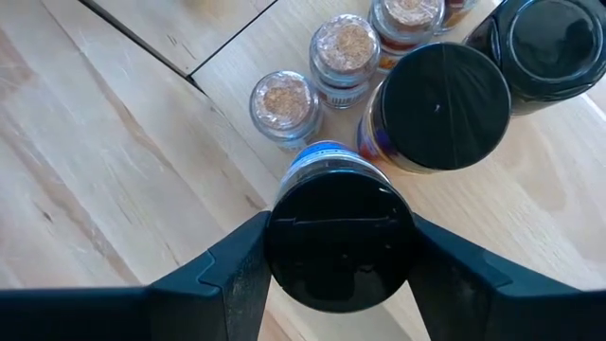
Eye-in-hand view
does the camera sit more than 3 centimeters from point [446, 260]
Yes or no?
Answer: Yes
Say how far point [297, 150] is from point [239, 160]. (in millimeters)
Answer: Approx. 74 millimeters
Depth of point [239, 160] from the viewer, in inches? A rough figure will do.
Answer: Approx. 11 inches
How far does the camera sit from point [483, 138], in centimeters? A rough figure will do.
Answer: Approx. 10 centimeters
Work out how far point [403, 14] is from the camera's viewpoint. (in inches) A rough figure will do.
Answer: Approx. 6 inches
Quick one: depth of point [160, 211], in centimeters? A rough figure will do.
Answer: Approx. 27 centimeters
